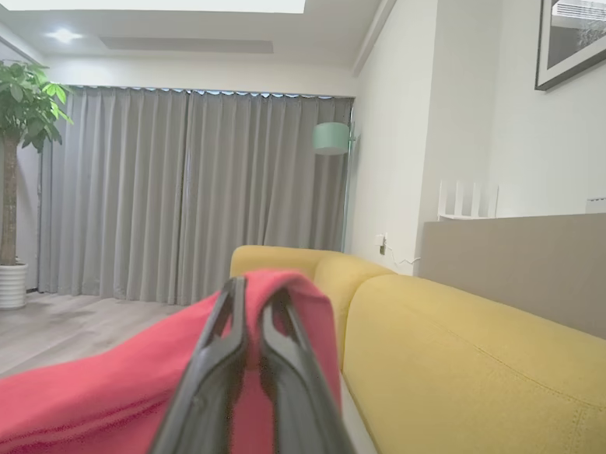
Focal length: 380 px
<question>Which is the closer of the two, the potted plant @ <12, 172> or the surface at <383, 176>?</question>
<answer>That would be the surface at <383, 176>.</answer>
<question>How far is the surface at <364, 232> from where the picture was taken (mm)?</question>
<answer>The surface at <364, 232> sits about 2794 millimetres away.</answer>
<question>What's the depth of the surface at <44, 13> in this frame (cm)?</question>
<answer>Maybe 281.6 centimetres.</answer>
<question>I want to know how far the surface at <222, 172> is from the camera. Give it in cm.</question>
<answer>Estimated at 361.8 centimetres.</answer>
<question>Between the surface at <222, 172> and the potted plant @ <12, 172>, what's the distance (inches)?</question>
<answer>Close to 69.1 inches.</answer>
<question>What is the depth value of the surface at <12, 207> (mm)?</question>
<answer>Maybe 2793 millimetres.</answer>
